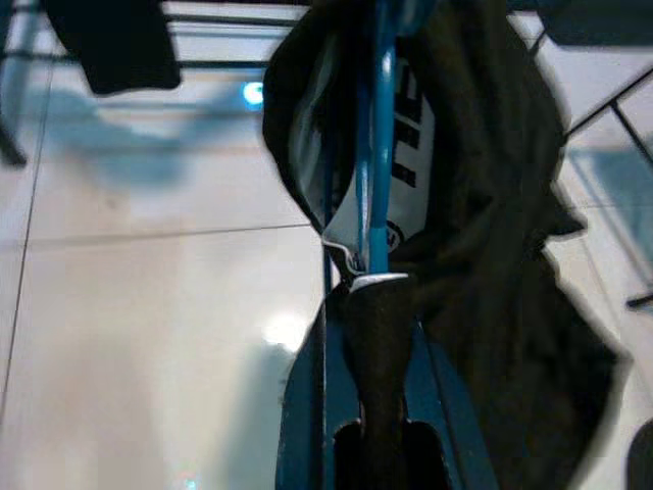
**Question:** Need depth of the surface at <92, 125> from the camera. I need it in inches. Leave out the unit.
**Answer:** 33.7

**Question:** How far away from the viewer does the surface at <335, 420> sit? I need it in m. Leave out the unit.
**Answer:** 0.067

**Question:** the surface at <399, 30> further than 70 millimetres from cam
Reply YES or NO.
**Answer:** YES

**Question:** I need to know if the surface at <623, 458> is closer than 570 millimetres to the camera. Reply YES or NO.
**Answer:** NO

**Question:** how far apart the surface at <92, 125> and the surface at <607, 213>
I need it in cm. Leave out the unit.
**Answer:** 121.4

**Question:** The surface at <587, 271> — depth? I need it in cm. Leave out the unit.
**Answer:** 92.4

